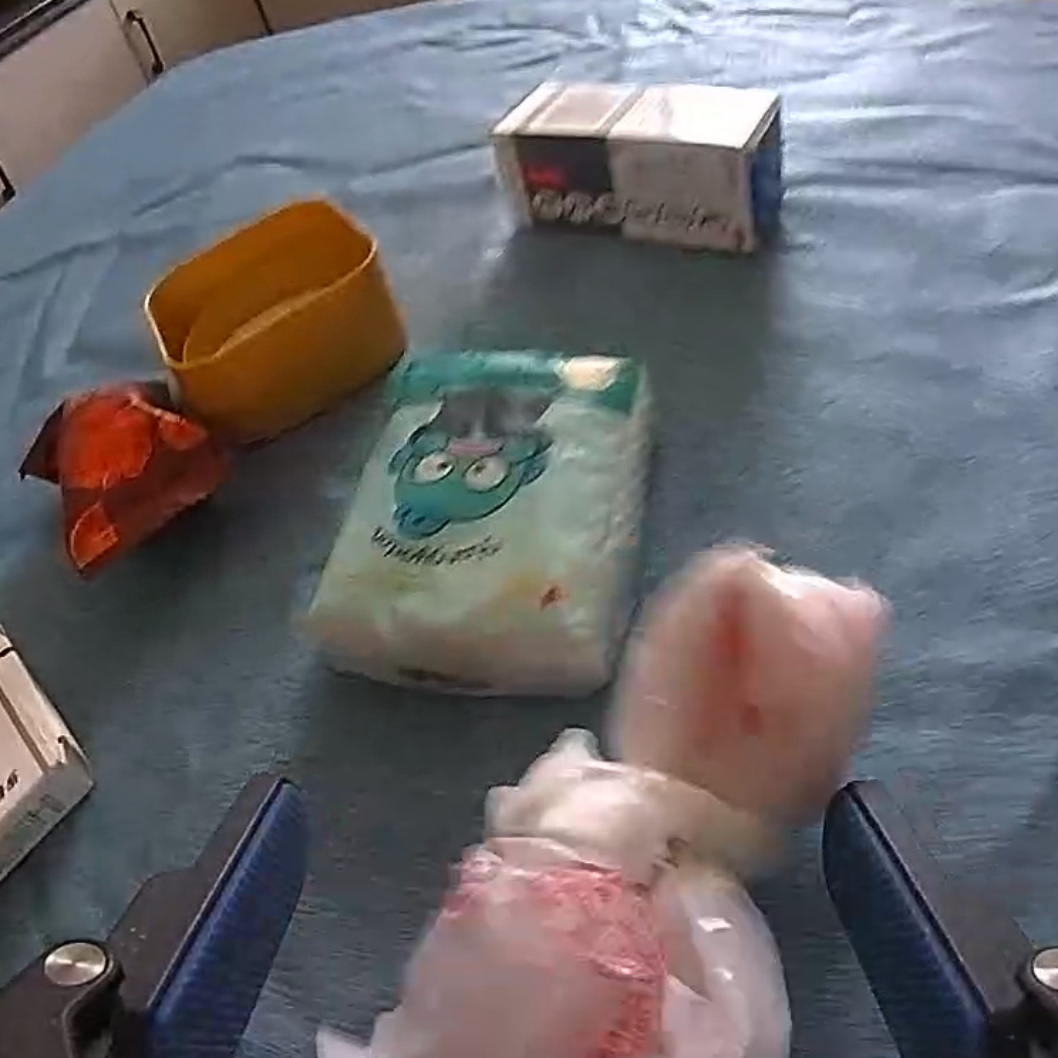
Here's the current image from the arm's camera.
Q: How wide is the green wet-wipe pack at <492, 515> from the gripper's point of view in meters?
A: Around 0.057 meters, I'd say.
